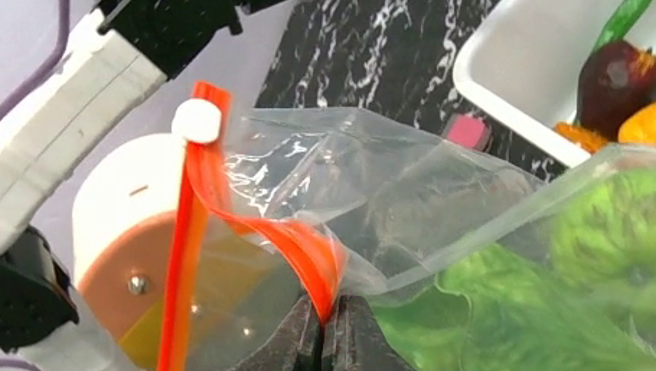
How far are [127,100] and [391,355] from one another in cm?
38.0

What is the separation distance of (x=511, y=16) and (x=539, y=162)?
0.15 metres

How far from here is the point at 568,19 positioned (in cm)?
59.8

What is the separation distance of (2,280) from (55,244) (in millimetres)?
474

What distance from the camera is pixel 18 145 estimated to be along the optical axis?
43.0 centimetres

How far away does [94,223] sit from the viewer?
0.68 meters

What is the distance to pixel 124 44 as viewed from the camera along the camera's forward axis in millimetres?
420

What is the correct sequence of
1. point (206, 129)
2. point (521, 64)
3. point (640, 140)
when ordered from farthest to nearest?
point (521, 64) > point (640, 140) > point (206, 129)

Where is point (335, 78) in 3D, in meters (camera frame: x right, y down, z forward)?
(0.012, -0.160, 0.965)

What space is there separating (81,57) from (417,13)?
0.58 meters

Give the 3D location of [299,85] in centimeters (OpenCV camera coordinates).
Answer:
(-4.5, -15.8, 102.6)

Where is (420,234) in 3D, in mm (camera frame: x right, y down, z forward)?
(29, 16, 196)

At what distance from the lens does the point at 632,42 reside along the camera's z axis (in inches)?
23.95

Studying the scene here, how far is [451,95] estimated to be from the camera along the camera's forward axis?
2.541 ft

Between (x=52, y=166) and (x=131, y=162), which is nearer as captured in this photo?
(x=52, y=166)

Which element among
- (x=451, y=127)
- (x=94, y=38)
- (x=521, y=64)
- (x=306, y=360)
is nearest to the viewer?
(x=306, y=360)

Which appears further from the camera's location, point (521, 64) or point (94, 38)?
point (521, 64)

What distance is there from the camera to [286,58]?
109.8 cm

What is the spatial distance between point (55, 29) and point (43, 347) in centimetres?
55.5

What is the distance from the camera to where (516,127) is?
51.1 centimetres

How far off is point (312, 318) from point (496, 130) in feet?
2.00

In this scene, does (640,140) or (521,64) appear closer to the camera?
(640,140)

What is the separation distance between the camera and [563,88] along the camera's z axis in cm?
62.7
